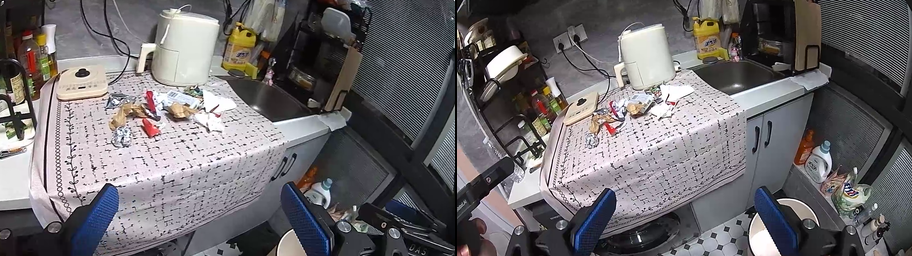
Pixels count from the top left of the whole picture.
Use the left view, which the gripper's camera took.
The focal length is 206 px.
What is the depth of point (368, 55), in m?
0.71
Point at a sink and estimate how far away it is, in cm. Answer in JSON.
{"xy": [269, 97], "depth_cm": 97.7}
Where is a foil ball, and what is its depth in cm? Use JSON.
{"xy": [122, 136], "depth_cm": 45.7}
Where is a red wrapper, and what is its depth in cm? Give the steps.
Pixel: (150, 127)
Opposite edges: (143, 118), (156, 135)
Size in the image = √((156 − 143)² + (135 − 118)²) = 21 px
Actual size ≈ 5.0 cm
Distance from the camera = focal length × actual size ÷ size in the image = 206 × 5.0 ÷ 21 = 49.0 cm
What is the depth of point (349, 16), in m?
0.64
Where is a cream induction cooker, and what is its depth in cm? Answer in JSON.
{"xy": [82, 82], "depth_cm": 58.1}
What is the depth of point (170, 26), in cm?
59.0
